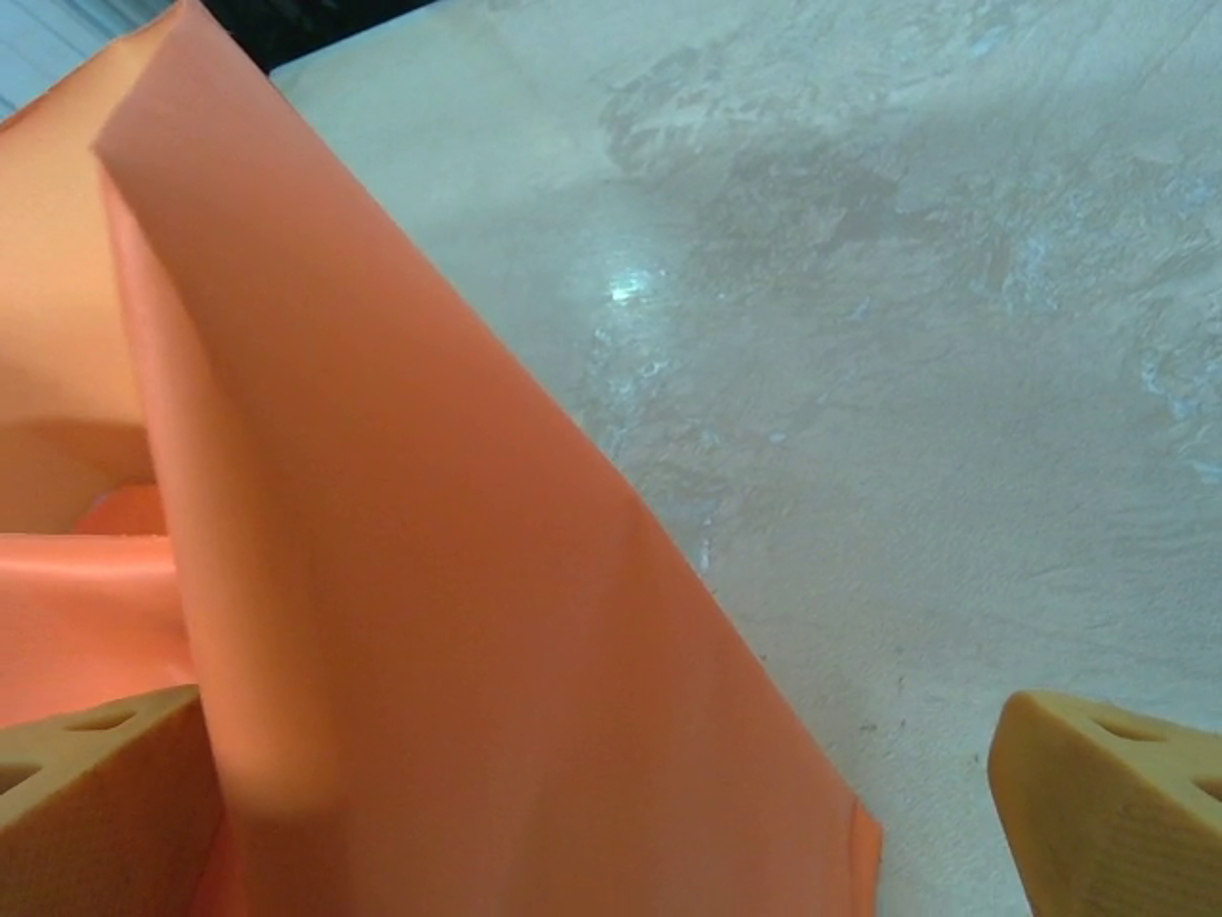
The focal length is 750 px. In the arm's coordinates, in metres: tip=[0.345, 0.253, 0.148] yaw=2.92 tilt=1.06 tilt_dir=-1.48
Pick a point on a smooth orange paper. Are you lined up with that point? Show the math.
Smooth orange paper: pixel (350, 516)
Spot straight below the gripper: (856, 801)
Gap right in the picture ≈ -0.010 m
Gap up in the picture ≈ 0.015 m
Picture right, in the arm's axes = (cos(yaw), sin(yaw)) = (cos(2.92), sin(2.92)) = (-0.976, 0.220)
Picture up, in the arm's axes = (-sin(yaw), cos(yaw)) = (-0.220, -0.976)
Move = gap right × picture right + gap up × picture up = -0.010 × (-0.976, 0.220) + 0.015 × (-0.220, -0.976) = (0.006, -0.017) m
Target = tip + move = (0.345, 0.253) + (0.006, -0.017) = (0.351, 0.236) m
Distance to move = √(0.006² + (-0.017)²) = 0.018 m
Lined up (within 0.02 m)? 0.018 < 0.02, so yes
